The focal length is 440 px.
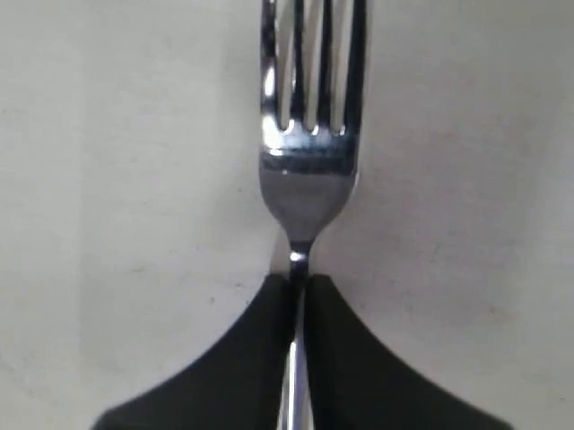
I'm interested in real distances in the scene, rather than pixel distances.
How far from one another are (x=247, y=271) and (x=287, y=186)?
3.4 cm

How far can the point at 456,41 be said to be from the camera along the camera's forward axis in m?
0.105

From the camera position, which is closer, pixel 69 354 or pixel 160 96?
pixel 160 96

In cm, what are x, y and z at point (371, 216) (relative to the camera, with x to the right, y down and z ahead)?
(2.3, 0.5, 11.9)

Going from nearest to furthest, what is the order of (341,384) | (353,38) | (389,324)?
(341,384)
(353,38)
(389,324)

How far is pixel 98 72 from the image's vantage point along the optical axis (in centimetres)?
11.7

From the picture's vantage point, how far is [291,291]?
12.2cm

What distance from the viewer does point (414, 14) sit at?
0.104 meters

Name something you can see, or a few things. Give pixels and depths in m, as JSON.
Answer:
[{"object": "fork", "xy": [309, 170], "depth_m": 0.104}]

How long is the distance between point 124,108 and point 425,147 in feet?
0.261

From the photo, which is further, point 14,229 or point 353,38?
point 14,229

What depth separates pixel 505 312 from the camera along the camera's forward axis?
12.1 centimetres

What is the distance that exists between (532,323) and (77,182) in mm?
132

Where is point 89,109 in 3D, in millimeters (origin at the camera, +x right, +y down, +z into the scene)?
(-53, -24, 120)

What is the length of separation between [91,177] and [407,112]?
0.088m

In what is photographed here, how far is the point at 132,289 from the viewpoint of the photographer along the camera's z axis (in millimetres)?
133

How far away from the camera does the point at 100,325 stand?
13.8 centimetres

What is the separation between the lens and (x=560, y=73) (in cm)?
10.4
